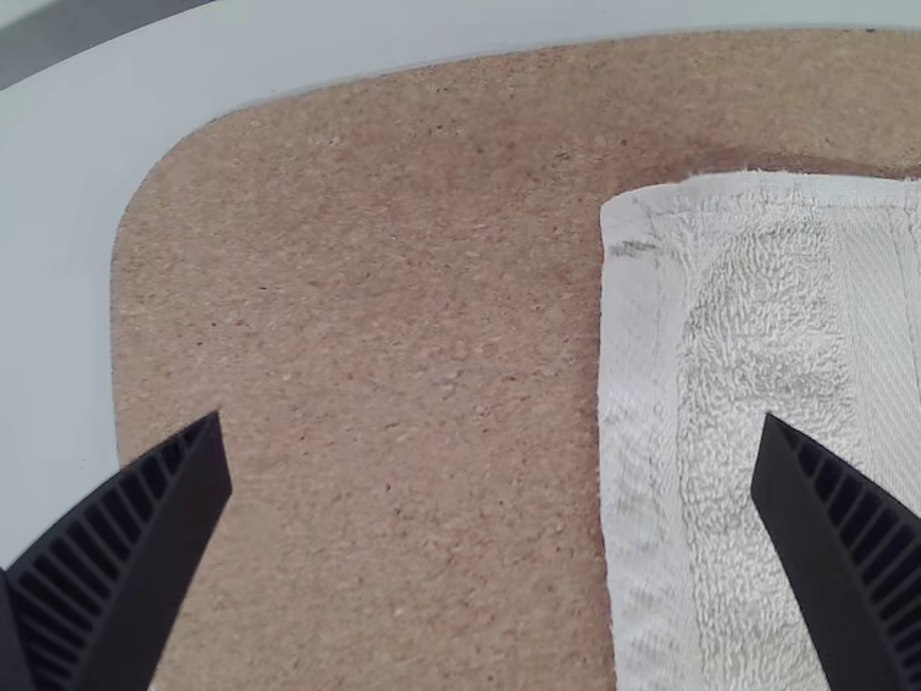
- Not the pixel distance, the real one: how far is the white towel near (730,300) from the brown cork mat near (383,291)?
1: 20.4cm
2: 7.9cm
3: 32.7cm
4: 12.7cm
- 2
